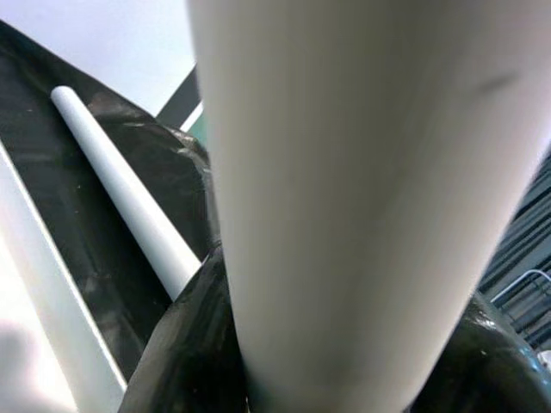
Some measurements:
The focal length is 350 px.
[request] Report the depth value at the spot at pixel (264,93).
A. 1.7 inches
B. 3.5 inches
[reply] A
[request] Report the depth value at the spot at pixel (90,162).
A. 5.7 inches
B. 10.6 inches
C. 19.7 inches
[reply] B
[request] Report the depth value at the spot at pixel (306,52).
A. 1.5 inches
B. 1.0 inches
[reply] A
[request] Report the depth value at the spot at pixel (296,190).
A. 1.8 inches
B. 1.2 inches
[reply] A
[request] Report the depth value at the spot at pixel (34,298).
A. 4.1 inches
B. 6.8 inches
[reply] B
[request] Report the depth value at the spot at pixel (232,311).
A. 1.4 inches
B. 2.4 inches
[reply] B
